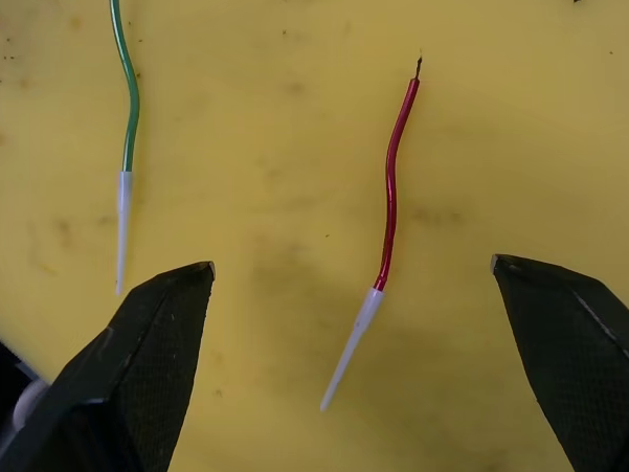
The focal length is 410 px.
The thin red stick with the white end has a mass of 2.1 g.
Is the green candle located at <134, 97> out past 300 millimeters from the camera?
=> No
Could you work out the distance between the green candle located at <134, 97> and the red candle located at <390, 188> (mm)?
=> 95 millimeters
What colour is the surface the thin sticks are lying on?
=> Yellow
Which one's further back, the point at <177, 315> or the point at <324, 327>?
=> The point at <324, 327>
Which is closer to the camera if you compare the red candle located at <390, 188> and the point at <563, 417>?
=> The point at <563, 417>
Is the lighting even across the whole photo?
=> No, the corners and edges are darker than the middle.
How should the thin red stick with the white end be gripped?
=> Gently, around the middle
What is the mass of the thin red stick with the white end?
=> Its mass is 2.1 g.
